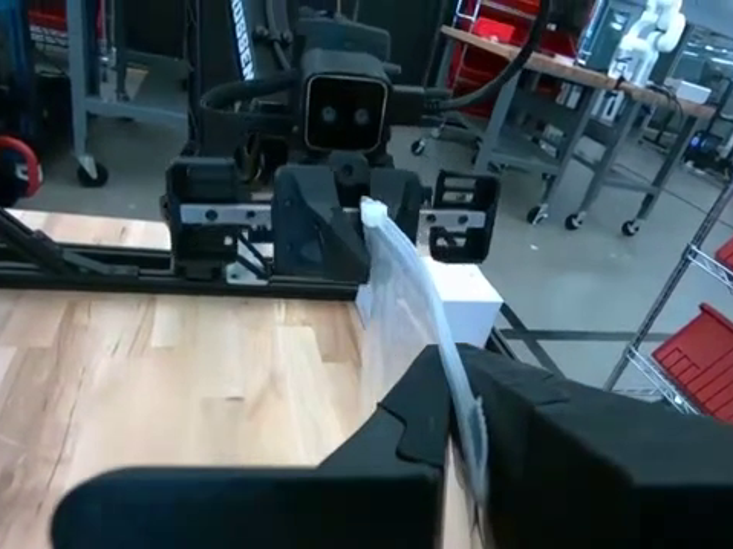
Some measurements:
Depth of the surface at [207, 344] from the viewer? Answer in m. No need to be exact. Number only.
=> 0.5
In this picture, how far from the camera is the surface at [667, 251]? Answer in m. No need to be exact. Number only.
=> 3.5
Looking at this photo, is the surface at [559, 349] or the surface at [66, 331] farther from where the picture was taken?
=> surface at [559, 349]
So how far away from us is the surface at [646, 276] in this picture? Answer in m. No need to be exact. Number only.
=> 3.0
